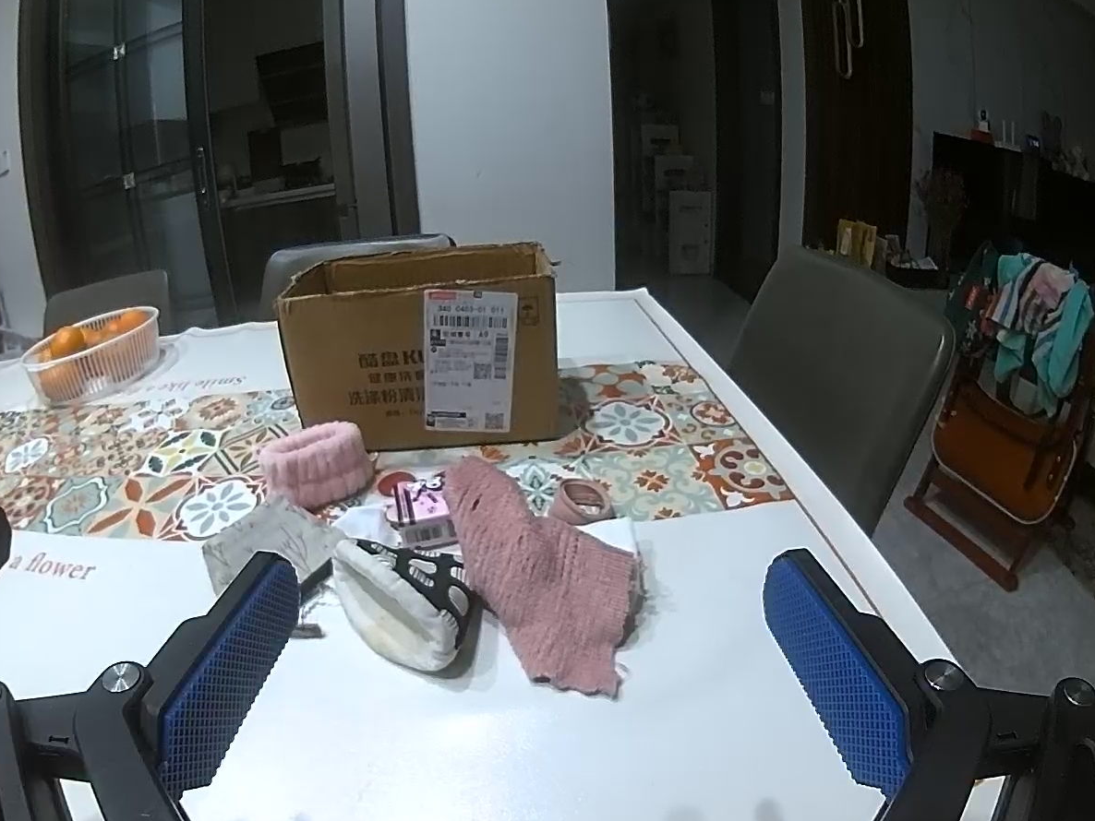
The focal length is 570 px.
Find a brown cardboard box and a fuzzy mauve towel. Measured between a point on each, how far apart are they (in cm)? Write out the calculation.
Brown cardboard box: pixel (354, 338), depth ≈ 44.4 cm
Fuzzy mauve towel: pixel (559, 591), depth ≈ 30.1 cm
Offset across the image ≈ 21.9 cm
Depth offset = 44.4 - 30.1 = 14.3 cm
Total distance = √(offset across the image² + depth offset²) = √(21.9² + 14.3²) = 26.2 cm
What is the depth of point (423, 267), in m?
0.562
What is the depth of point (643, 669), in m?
0.276
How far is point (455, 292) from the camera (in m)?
0.433
